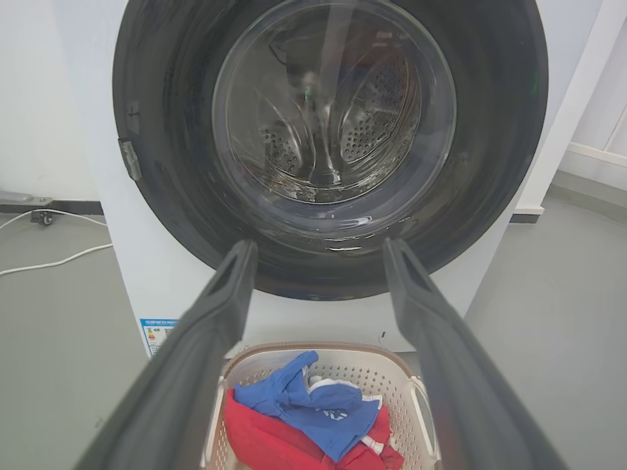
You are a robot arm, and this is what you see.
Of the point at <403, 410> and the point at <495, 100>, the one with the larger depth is the point at <403, 410>.
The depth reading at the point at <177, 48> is 33 cm.
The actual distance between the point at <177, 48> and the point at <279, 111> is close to 14 cm.
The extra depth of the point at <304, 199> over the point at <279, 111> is 7 cm.
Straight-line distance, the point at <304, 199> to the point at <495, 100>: 29 cm.
